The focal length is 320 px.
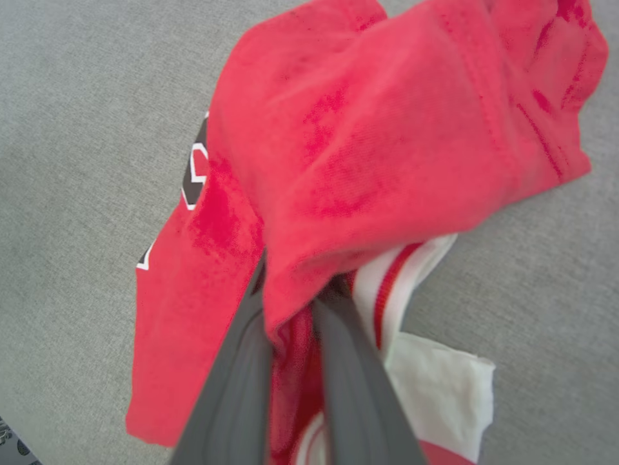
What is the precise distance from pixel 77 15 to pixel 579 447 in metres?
0.44

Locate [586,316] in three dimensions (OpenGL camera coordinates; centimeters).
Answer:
(12.7, -3.8, -14.7)

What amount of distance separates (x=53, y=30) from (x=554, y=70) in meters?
0.38

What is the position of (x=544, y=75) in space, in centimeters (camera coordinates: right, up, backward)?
(12.0, 8.0, -16.2)

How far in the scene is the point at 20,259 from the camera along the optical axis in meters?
0.20

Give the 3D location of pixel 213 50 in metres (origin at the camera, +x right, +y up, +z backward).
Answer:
(-0.069, 0.130, -0.218)

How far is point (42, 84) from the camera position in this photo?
0.774 ft

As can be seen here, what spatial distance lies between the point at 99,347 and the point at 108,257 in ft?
0.18

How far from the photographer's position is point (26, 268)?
0.664 feet

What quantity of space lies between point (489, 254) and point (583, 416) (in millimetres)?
79

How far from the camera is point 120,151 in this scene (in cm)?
20.5

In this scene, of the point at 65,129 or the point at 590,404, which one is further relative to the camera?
the point at 65,129

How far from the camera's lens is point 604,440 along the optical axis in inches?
5.31

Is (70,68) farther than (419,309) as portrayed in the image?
Yes

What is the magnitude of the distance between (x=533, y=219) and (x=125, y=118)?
257 mm

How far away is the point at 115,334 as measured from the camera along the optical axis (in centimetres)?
18.2

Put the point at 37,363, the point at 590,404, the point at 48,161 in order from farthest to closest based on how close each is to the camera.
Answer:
the point at 48,161 → the point at 37,363 → the point at 590,404

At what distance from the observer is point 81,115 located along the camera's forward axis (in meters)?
0.22

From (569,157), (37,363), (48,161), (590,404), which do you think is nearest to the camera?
(590,404)

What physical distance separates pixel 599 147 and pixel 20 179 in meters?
0.37

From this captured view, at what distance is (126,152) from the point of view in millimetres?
204

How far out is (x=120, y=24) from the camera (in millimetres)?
241
